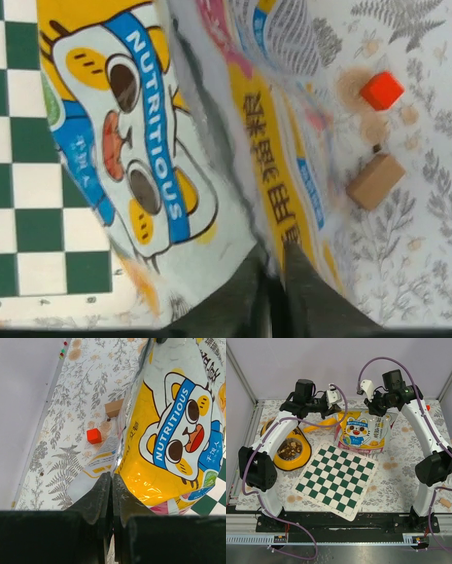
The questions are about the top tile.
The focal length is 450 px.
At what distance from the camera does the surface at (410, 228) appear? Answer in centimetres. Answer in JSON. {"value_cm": 41.6}
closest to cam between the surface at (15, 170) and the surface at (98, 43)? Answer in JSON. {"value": "surface at (98, 43)"}
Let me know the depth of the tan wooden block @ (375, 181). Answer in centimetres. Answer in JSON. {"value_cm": 38.6}
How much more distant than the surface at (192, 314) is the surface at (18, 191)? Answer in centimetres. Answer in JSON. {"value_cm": 29.7}
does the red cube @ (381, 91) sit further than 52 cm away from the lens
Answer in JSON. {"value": false}
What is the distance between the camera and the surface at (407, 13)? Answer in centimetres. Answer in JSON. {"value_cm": 40.5}
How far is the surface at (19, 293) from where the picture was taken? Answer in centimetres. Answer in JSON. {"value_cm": 38.8}
